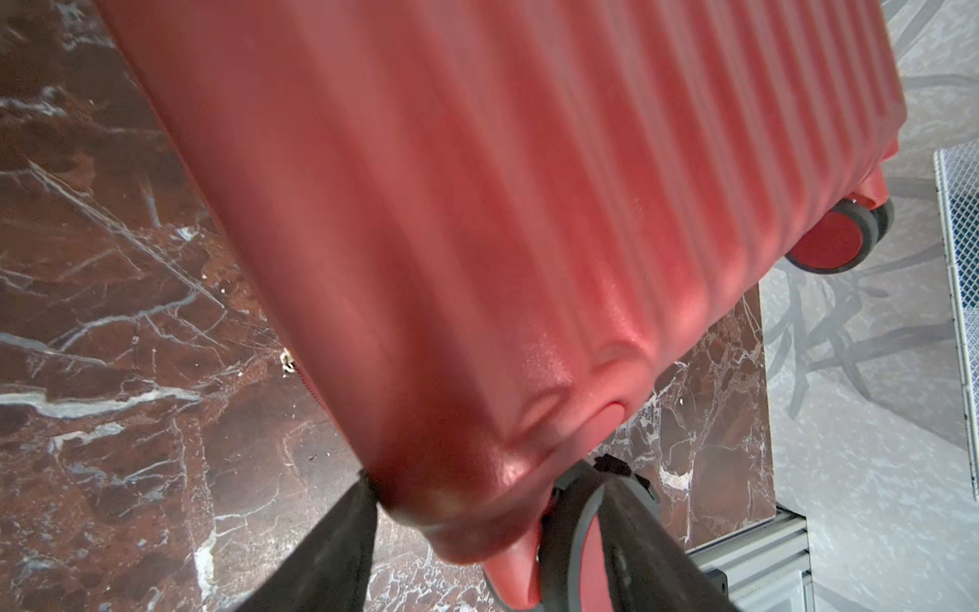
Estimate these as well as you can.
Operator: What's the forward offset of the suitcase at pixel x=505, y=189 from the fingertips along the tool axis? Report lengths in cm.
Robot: 3.6 centimetres ahead.
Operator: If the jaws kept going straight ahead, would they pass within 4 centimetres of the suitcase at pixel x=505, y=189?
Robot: No
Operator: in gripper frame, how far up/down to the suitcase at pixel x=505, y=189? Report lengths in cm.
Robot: Go 7.1 centimetres up.
